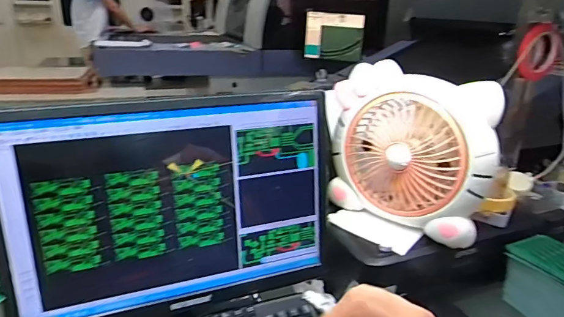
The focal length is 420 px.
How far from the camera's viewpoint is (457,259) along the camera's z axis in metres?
0.689

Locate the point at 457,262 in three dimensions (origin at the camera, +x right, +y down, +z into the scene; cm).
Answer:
(28.6, 16.9, 69.0)

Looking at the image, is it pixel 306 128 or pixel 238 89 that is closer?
pixel 306 128

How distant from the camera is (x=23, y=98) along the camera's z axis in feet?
6.965

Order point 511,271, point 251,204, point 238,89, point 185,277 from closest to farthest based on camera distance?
1. point 185,277
2. point 511,271
3. point 251,204
4. point 238,89

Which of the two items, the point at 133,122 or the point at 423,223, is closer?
the point at 133,122

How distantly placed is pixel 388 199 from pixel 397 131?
0.116 meters

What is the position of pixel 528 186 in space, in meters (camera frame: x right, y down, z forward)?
(0.487, 0.055, 0.833)

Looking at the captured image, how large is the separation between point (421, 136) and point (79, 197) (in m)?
0.504

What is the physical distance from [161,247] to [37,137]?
8.01 inches

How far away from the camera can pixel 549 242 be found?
696 millimetres

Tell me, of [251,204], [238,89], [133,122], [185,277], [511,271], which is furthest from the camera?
[238,89]

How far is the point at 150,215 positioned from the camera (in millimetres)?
553

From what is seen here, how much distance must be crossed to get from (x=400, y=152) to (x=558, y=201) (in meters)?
0.448

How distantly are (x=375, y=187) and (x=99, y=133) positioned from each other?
0.460 metres

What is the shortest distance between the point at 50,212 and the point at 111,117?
135 millimetres

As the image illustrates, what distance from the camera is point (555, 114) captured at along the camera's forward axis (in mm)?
950

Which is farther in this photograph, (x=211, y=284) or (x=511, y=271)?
(x=511, y=271)

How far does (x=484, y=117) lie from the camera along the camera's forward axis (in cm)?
59.1

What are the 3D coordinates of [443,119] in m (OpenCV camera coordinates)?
(0.233, -0.057, 0.611)

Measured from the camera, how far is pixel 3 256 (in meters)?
0.499

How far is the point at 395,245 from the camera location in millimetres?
713

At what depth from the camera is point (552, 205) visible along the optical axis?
83.3 centimetres
